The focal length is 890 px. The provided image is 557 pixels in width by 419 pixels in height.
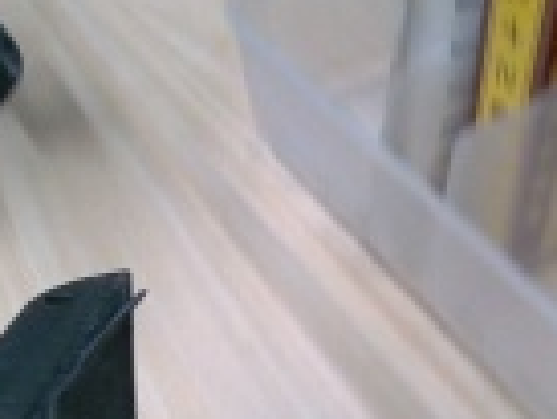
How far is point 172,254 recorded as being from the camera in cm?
26.6

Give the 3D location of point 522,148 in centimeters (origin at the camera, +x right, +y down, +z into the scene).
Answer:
(5.8, -1.4, 21.1)

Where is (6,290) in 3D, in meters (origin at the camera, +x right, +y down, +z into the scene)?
(-0.079, 0.024, 0.259)

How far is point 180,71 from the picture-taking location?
0.338 metres

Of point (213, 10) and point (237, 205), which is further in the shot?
point (213, 10)

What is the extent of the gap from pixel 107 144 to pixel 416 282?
0.411 ft

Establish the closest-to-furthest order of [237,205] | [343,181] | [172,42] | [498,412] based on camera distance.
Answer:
1. [498,412]
2. [343,181]
3. [237,205]
4. [172,42]

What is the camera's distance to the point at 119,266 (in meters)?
0.264

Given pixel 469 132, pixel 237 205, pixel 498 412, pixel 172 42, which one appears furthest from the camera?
pixel 172 42

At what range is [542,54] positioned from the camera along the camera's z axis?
0.659ft

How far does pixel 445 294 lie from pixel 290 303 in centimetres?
4.7

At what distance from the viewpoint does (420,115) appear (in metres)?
0.225

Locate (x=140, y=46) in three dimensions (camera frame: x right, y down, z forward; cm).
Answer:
(-5.4, -6.3, 35.2)

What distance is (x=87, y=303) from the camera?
9.0 centimetres

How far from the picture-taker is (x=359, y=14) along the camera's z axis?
1.007 feet

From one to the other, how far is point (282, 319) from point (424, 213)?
0.059 metres

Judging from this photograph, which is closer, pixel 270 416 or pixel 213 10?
pixel 270 416

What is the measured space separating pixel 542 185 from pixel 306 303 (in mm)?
72

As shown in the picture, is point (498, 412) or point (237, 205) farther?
point (237, 205)

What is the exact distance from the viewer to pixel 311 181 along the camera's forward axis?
0.274 m

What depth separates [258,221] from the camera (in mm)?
275

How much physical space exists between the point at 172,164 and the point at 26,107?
6.7cm

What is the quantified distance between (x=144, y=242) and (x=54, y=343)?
0.191m
